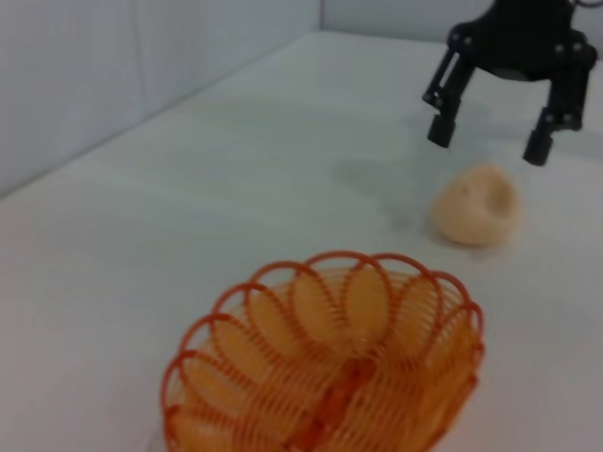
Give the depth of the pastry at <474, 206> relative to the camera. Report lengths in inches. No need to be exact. 19in
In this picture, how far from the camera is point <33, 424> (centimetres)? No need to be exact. 34cm
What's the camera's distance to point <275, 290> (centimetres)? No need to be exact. 37cm
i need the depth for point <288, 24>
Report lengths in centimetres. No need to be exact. 88cm
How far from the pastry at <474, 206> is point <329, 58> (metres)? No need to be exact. 0.43m
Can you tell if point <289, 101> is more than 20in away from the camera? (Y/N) Y
